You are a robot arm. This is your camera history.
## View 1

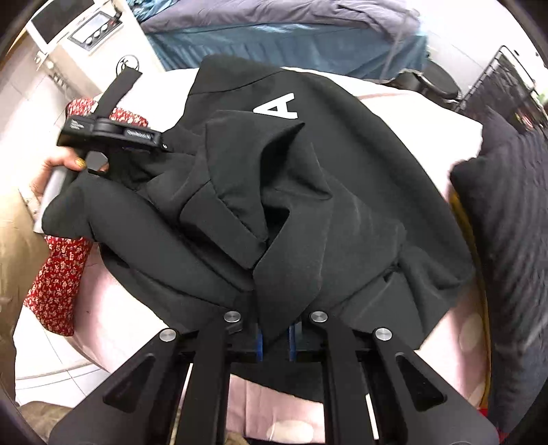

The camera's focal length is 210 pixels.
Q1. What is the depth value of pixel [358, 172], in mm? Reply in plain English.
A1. In this image, the depth of pixel [358, 172] is roughly 230 millimetres.

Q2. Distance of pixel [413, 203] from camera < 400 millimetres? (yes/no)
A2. yes

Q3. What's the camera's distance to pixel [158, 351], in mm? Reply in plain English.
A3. The range from the camera to pixel [158, 351] is 61 millimetres.

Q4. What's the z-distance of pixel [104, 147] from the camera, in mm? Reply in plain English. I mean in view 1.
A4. The distance between the lens and pixel [104, 147] is 163 millimetres.

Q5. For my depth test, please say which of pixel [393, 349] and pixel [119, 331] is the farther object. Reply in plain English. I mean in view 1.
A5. Between pixel [393, 349] and pixel [119, 331], the object deeper in the scene is pixel [119, 331].

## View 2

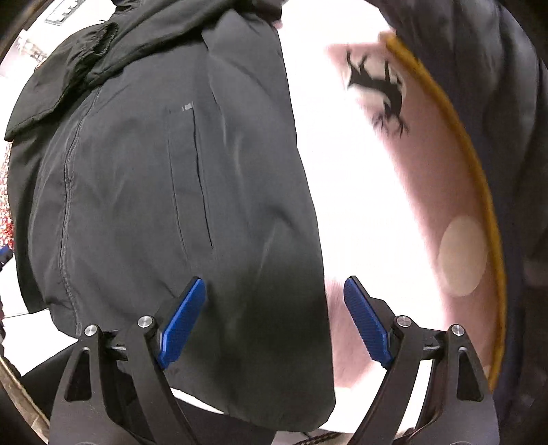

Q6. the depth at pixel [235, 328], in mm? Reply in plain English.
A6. From where the picture was taken, pixel [235, 328] is about 156 millimetres away.

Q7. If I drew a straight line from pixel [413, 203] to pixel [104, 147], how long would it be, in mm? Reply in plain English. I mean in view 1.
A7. The segment joining pixel [413, 203] and pixel [104, 147] has a length of 351 millimetres.

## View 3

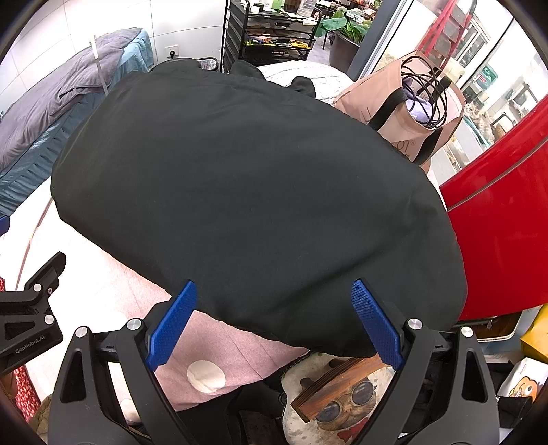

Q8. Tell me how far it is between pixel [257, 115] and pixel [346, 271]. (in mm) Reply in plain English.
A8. A string stretched from pixel [257, 115] to pixel [346, 271] would measure 173 millimetres.

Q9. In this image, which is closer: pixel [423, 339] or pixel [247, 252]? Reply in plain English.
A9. Comparing how far pixel [423, 339] and pixel [247, 252] are from the camera, the nearer is pixel [423, 339].

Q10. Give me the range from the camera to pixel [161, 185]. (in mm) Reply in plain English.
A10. The estimated depth of pixel [161, 185] from the camera is 171 millimetres.

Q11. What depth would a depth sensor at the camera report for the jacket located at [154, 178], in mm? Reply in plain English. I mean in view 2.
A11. Relative to the camera, the jacket located at [154, 178] sits at a depth of 175 millimetres.

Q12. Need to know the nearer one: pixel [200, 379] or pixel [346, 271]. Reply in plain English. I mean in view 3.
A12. Of pixel [200, 379] and pixel [346, 271], the one in front from the camera's view is pixel [346, 271].

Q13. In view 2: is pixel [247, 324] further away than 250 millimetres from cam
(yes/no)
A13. no

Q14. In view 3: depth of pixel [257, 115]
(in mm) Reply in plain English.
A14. Pixel [257, 115] sits 199 millimetres from the camera.

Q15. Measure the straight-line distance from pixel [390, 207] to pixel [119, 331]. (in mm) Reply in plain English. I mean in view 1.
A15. From pixel [390, 207] to pixel [119, 331] it is 431 millimetres.

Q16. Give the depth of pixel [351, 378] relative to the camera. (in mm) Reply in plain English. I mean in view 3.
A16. Looking through the camera, pixel [351, 378] is about 284 millimetres away.

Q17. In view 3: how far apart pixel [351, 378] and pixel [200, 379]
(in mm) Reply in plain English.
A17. Pixel [200, 379] lies at a distance from pixel [351, 378] of about 273 millimetres.

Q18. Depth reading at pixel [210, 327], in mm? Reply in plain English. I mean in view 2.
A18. Judging by eye, pixel [210, 327] is 157 millimetres from the camera.

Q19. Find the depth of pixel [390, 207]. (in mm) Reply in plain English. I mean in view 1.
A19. Pixel [390, 207] lies at roughly 216 millimetres from the camera.

